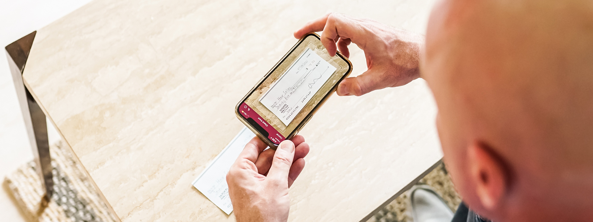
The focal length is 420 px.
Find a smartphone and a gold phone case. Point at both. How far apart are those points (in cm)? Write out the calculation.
Smartphone: at (293, 91), depth: about 55.4 cm
Gold phone case: at (274, 80), depth: about 56.3 cm
Offset across the image: about 2.9 cm
Depth offset = 56.3 - 55.4 = 0.9 cm
Straight-line distance = sqrt(offset across the image^2 + depth offset^2) = sqrt(2.9^2 + 0.9^2) = 3.0 cm
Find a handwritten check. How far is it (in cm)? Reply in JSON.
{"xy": [220, 170], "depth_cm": 57.1}
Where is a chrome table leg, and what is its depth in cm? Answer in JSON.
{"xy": [32, 113], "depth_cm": 64.6}
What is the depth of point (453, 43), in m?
0.272
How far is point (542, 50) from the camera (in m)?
0.241
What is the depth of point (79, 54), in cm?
60.0
